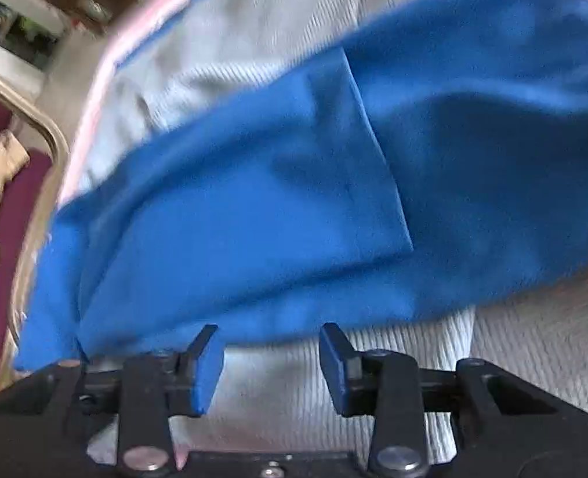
> Which is closest to the camera between the spot at column 405, row 252 and the spot at column 554, row 388?
the spot at column 554, row 388
> how far is the spot at column 64, row 212 from the spot at column 476, row 222 in real life
Give it in meters.
0.340 m
> what is distance of the spot at column 51, row 29 to the camera
Give it in meters.
2.966 m
> What depth would a depth sensor at the camera report for the spot at column 476, row 222? Give it in meters.
0.146 m
> How much distance lies between the spot at column 325, row 39 and the spot at column 79, row 49, point to point? Give it in meters.
3.036 m
> What's the distance to the spot at column 79, row 49 from the camera position? Give it in meters.
2.575 m
